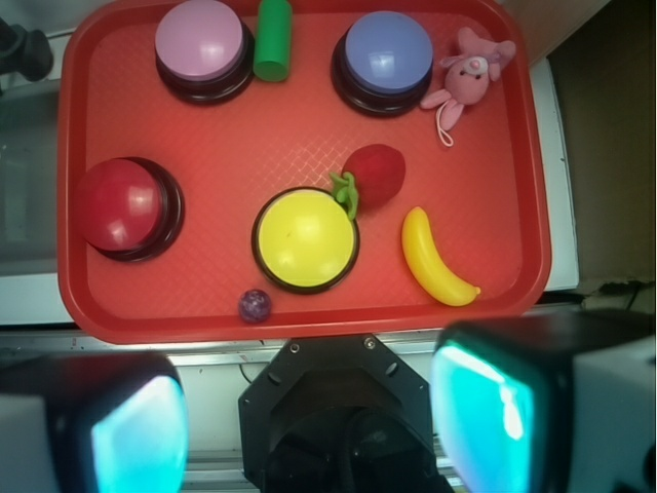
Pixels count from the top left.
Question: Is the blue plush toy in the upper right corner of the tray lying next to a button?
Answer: The plush toy next to the button is pink, not blue.

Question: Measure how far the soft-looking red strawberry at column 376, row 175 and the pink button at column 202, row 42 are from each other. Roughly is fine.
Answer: About 174 mm apart.

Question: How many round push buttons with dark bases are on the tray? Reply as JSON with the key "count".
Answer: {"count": 4}

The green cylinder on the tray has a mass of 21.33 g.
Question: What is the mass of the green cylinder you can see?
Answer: 21.33 g

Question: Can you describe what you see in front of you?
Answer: I see a red tray holding several round, coloured push buttons with dark bases, along with a green cylinder, a toy banana, a red strawberry-like toy, a small purple ball and a pink plush toy. The tray rests on a pale surface with metal rails in front of it. Parts of my gripper, with bluish-green glowing pads, show at the bottom of the view.

